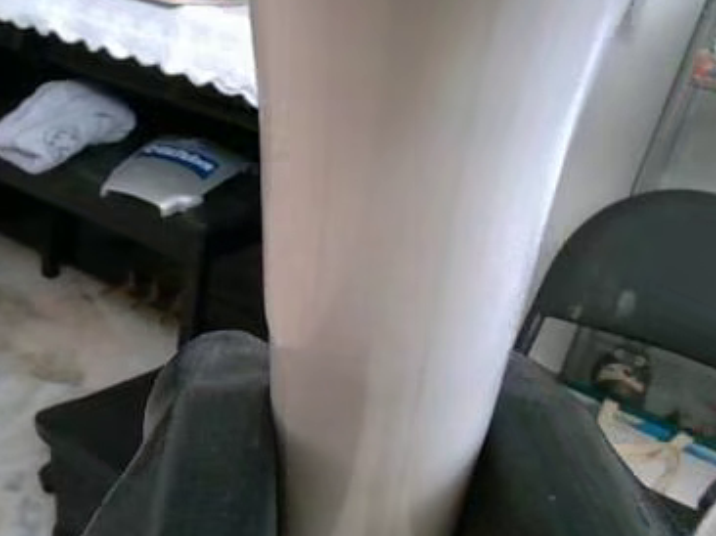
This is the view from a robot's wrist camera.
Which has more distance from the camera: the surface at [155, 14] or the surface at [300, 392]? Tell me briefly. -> Looks like the surface at [155, 14].
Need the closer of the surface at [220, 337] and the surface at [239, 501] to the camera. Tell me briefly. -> The surface at [239, 501].
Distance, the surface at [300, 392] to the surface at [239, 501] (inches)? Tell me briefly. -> Roughly 0.4 in.
